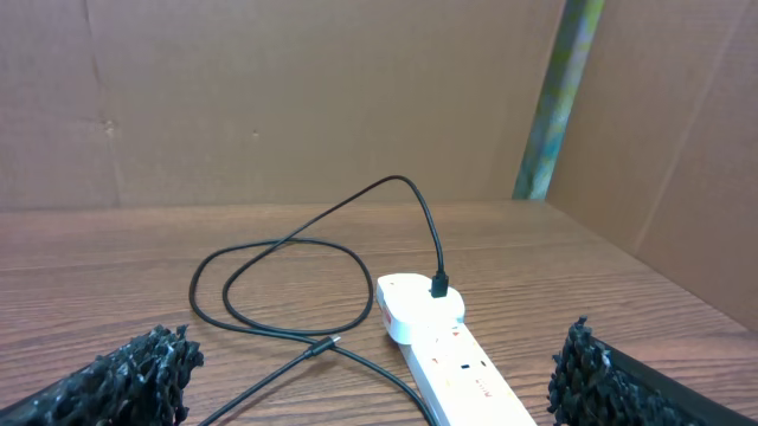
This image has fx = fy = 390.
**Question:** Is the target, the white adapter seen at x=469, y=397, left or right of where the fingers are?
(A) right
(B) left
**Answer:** A

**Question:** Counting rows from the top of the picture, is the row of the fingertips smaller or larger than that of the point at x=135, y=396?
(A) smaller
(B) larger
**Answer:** A

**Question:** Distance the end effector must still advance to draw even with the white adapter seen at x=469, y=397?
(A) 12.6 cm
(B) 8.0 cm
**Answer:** A

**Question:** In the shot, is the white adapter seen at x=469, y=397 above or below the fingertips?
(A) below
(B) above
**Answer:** A

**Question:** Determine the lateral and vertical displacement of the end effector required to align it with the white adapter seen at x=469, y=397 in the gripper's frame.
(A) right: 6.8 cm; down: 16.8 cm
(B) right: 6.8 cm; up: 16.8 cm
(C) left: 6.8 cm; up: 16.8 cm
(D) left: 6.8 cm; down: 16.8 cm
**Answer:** A

